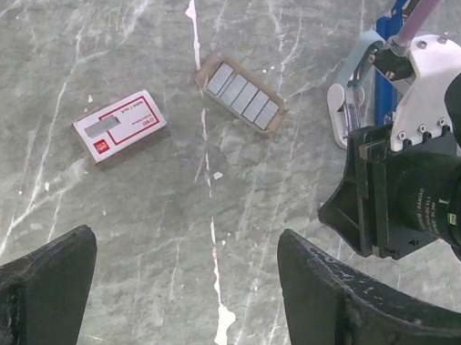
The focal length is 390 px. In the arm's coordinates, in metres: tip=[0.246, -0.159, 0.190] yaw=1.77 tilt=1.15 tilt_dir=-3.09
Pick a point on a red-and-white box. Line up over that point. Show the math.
Red-and-white box: at (128, 120)
Spot straight below the gripper: (119, 259)
Offset right in the picture: about -0.002 m
Offset up in the picture: about 0.113 m
Picture right, in the arm's axes = (cos(yaw), sin(yaw)) = (cos(1.77), sin(1.77)) = (-0.198, 0.980)
Picture up, in the arm's axes = (-sin(yaw), cos(yaw)) = (-0.980, -0.198)
Move = offset right * picture right + offset up * picture up = -0.002 * (-0.198, 0.980) + 0.113 * (-0.980, -0.198) = (-0.110, -0.024) m
Target = tip + move = (0.246, -0.159) + (-0.110, -0.024) = (0.136, -0.183) m
Distance to move = sqrt((-0.110)^2 + (-0.024)^2) = 0.113 m
Lined up before moving (within 0.02 m)? 0.113 >= 0.02, so no
